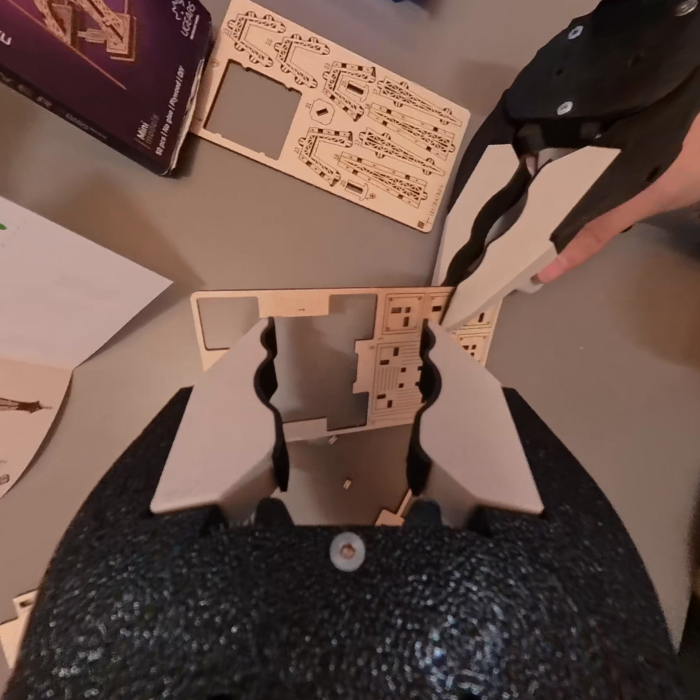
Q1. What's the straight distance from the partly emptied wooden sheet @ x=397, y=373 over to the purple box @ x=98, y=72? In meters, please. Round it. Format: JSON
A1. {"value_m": 0.21}

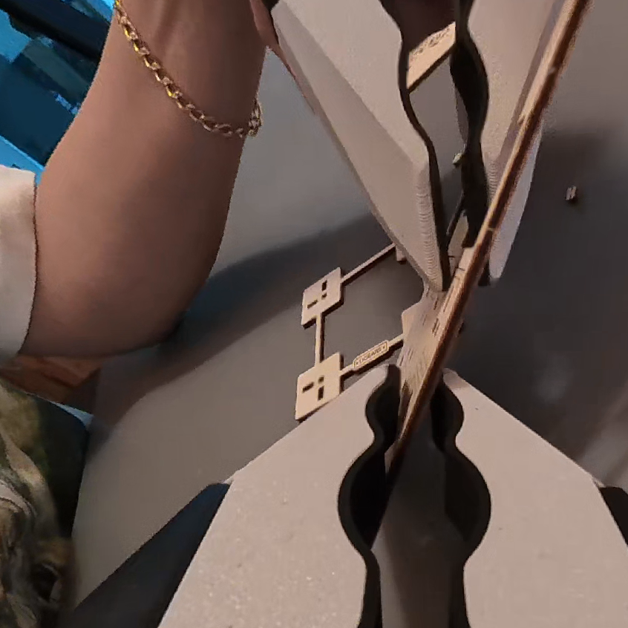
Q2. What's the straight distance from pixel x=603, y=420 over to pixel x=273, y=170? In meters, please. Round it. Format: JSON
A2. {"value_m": 0.35}

